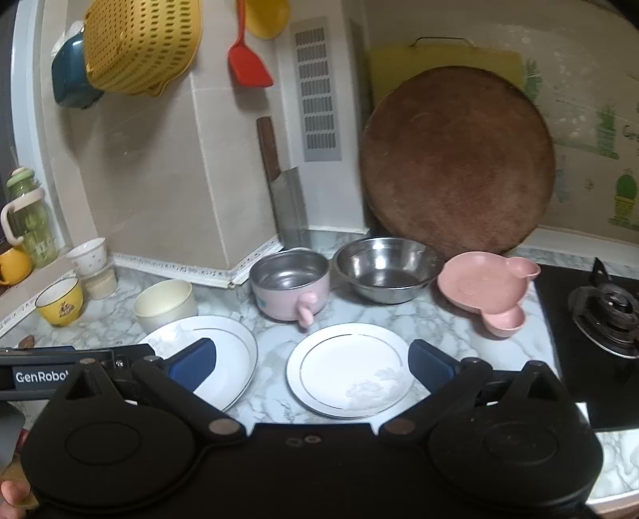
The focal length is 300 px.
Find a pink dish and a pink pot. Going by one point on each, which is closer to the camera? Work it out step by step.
Pink dish: at (484, 283), depth ≈ 48.1 cm
Pink pot: at (296, 302), depth ≈ 42.2 cm
Depths: 42.2 < 48.1
Closer to the camera: pink pot
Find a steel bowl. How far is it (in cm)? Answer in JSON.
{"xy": [389, 271], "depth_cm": 54.1}
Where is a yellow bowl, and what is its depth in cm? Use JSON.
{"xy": [60, 302], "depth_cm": 45.6}
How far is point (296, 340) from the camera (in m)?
0.425
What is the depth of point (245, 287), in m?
0.491
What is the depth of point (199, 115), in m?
0.358
